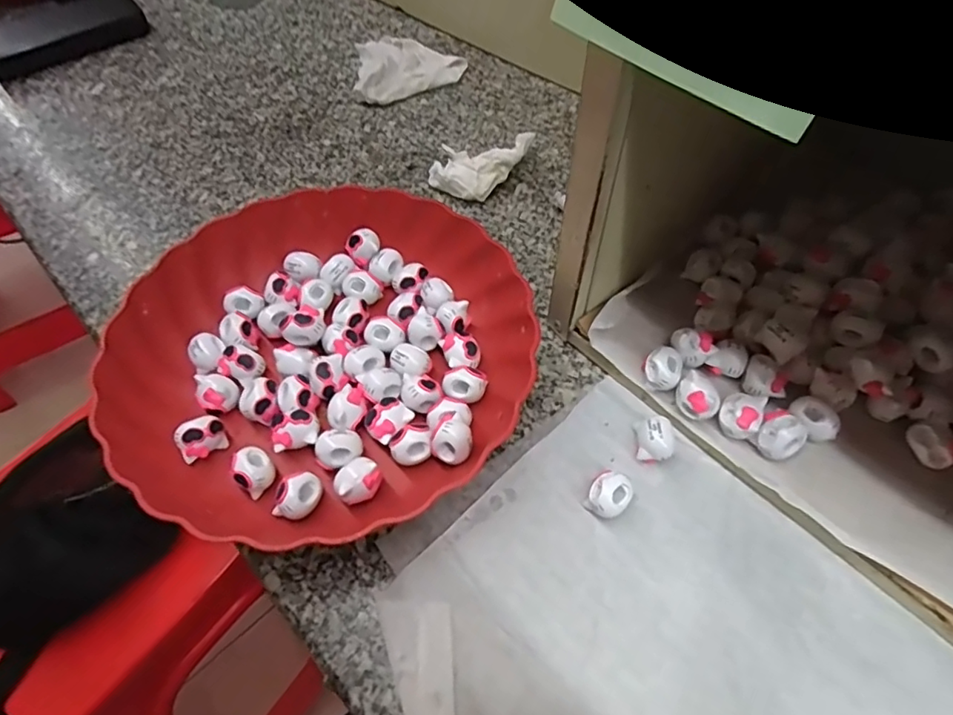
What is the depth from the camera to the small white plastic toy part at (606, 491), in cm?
31.1
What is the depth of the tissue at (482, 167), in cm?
45.8
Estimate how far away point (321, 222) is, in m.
0.335
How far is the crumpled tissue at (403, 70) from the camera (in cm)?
56.3
